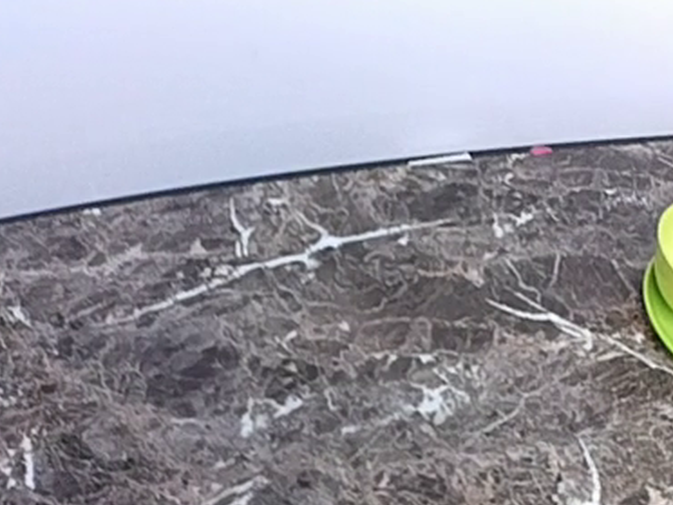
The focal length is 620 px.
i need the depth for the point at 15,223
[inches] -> 20.7 in
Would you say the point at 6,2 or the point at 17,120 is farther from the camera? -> The point at 17,120
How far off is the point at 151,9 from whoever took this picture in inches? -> 17.8 in
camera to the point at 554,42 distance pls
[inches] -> 20.4 in
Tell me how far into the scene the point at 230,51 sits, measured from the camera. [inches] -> 19.2 in
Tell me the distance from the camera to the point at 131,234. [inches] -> 19.9 in
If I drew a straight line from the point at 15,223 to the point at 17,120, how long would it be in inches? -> 3.8 in
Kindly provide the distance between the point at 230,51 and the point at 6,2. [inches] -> 7.6 in
